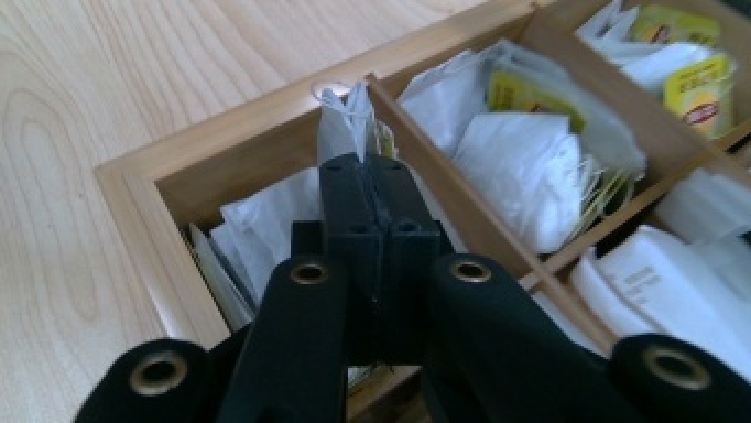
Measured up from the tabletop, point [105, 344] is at 0.0 cm.
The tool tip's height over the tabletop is 8.1 cm.
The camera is 17.8 cm above the tabletop.
